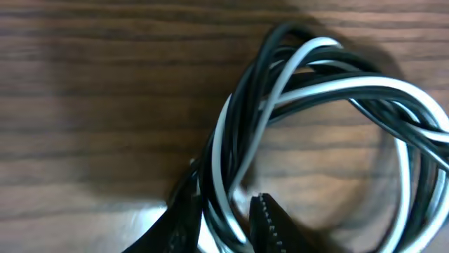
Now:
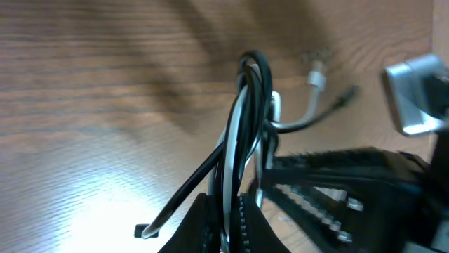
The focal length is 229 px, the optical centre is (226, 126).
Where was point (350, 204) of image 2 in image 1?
moved
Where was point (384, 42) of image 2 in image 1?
out of view
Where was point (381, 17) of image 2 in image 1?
out of view
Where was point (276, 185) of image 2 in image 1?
moved
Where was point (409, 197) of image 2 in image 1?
moved
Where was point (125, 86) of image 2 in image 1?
[340, 127]
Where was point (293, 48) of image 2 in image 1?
out of view
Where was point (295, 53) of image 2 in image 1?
out of view
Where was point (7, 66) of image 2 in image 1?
[147, 78]
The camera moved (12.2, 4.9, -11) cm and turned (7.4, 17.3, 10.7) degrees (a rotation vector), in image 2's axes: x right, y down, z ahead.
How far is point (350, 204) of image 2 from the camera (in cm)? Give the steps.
Match in image 1: it moved, so can't triangulate
Estimated depth ≈ 13.2 cm
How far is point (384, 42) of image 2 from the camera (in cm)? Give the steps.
Match in image 1: out of view, so can't triangulate
Estimated depth ≈ 48.9 cm
